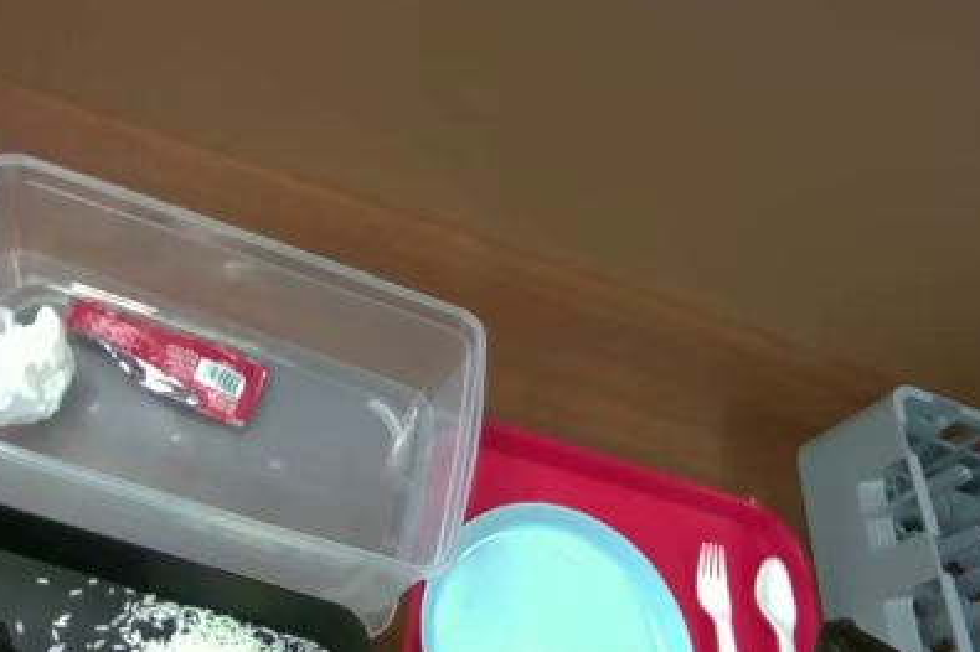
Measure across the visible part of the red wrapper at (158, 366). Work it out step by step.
Real size ≈ 4.2 cm
Edges: (149, 388), (174, 331)
Size in the image = √((174 − 149)² + (388 − 331)²) = 62 px
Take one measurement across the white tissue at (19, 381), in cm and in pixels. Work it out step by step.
Real size ≈ 5.7 cm
Edges: (19, 323), (19, 422)
Size in the image = 422 − 323 = 99 px
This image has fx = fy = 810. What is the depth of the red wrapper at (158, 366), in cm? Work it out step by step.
Distance from the camera = focal length × real size ÷ size in the image = 810 × 4.2 ÷ 62 = 54.9 cm
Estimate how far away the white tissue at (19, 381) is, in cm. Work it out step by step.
Distance from the camera = focal length × real size ÷ size in the image = 810 × 5.7 ÷ 99 = 46.6 cm
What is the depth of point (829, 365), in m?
0.770
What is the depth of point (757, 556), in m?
0.599
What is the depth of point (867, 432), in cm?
61.6
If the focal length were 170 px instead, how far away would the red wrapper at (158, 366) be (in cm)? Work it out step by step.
Distance from the camera = focal length × real size ÷ size in the image = 170 × 4.2 ÷ 62 = 11.5 cm
